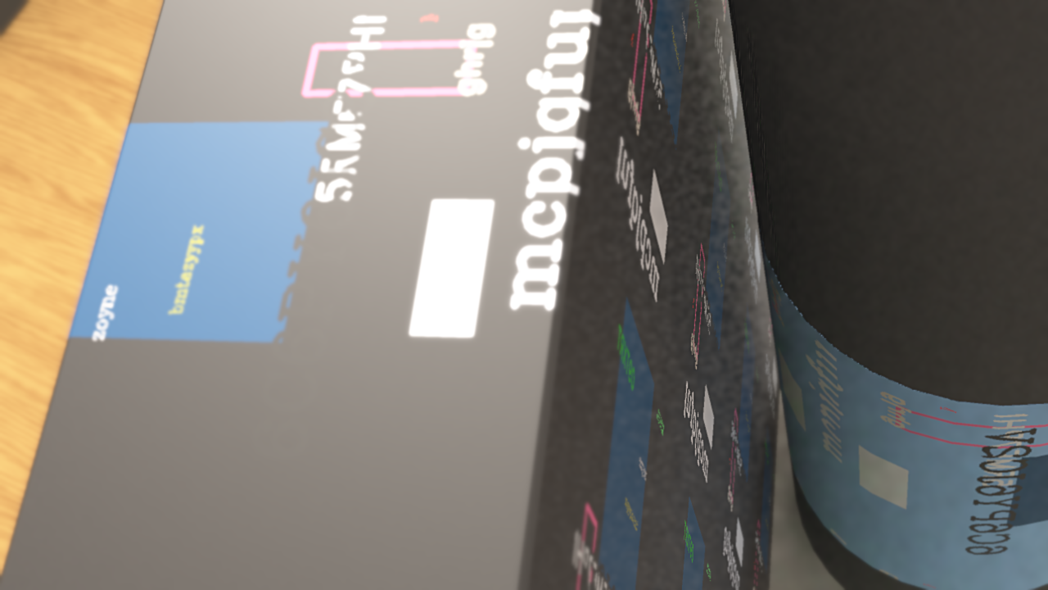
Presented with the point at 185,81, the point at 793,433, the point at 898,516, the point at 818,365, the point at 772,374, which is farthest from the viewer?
the point at 772,374

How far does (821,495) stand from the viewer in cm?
35.5

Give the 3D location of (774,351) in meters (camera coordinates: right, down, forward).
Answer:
(0.068, 0.015, 0.411)

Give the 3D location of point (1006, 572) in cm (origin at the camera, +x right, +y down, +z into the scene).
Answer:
(10.9, 6.3, 34.3)

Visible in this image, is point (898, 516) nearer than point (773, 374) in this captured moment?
Yes

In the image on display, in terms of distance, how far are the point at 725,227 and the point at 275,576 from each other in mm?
163

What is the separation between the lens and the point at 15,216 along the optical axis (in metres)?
1.480

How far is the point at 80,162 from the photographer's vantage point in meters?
1.495

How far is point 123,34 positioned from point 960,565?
4.473 feet

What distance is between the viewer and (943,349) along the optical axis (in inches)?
9.70

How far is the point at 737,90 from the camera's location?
302 millimetres

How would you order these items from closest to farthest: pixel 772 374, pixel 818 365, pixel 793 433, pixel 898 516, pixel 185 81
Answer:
1. pixel 185 81
2. pixel 818 365
3. pixel 898 516
4. pixel 793 433
5. pixel 772 374

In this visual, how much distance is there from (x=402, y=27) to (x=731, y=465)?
0.163 metres

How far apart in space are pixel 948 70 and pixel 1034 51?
1.1 cm

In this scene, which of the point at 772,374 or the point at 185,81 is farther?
the point at 772,374

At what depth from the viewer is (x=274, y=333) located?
5.88 inches

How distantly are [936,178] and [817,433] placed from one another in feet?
0.417

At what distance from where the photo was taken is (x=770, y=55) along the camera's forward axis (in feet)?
0.686

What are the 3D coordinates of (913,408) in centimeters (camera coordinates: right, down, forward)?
(7.0, 2.0, 27.1)

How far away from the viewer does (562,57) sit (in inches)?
6.21

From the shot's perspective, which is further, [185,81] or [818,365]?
[818,365]

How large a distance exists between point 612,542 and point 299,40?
0.067m

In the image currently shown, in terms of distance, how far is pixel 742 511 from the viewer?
0.328 meters
